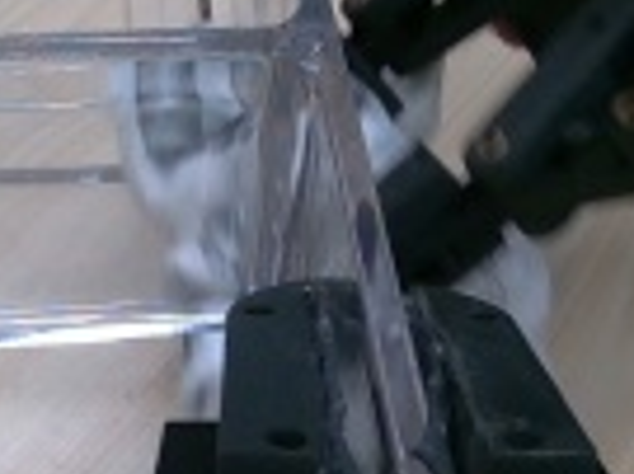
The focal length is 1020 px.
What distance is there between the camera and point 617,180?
0.152 m

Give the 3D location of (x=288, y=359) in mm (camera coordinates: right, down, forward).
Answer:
(-3, 11, 88)

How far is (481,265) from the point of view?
0.173m

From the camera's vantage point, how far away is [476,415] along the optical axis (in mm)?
78

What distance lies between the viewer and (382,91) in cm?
20.7

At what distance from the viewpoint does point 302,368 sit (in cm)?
8.6

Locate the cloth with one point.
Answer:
(223, 204)

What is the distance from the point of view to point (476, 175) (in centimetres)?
15.7

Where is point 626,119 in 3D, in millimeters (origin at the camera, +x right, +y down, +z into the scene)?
(42, -16, 143)

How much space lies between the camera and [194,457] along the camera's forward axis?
0.278 ft

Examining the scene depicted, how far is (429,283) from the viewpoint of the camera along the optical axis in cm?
17.1
